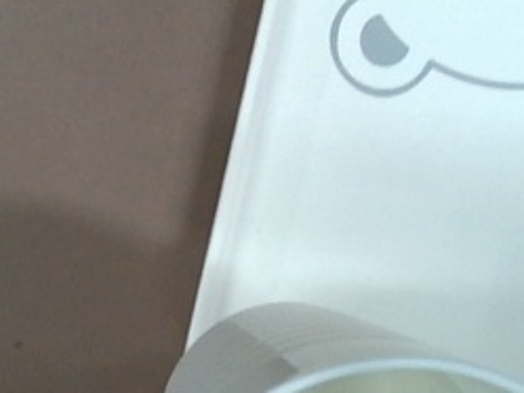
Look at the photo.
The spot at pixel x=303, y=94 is 0cm above the work surface.
